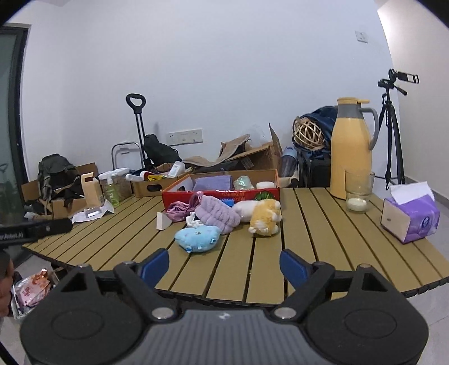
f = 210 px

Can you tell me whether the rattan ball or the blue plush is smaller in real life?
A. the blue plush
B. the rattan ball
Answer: A.
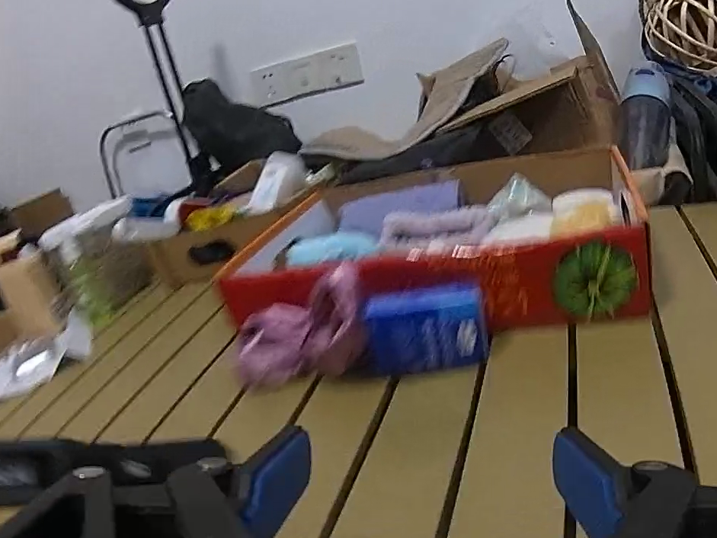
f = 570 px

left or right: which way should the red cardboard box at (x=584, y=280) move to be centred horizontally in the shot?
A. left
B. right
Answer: A.
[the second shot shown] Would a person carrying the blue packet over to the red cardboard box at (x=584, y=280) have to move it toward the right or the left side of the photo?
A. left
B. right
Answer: B.
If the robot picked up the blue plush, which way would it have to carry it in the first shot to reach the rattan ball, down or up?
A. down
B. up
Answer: B.
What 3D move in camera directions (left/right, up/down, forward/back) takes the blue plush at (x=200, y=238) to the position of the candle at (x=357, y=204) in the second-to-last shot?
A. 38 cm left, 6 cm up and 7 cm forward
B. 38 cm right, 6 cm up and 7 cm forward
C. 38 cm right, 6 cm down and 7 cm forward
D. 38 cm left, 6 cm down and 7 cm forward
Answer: B.
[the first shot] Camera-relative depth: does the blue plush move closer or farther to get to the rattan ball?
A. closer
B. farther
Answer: B.
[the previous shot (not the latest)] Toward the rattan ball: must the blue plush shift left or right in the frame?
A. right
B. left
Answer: A.
